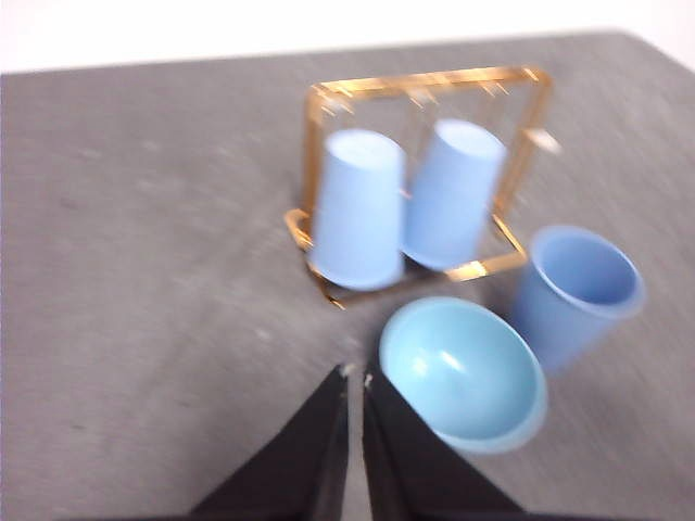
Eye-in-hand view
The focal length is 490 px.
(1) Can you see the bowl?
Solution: yes
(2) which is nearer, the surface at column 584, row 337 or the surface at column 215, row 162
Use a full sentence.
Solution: Between the surface at column 584, row 337 and the surface at column 215, row 162, the one more in the foreground is the surface at column 584, row 337.
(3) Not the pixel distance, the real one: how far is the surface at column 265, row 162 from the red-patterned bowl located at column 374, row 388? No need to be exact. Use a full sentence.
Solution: No red-patterned bowl in view, so I can't say.
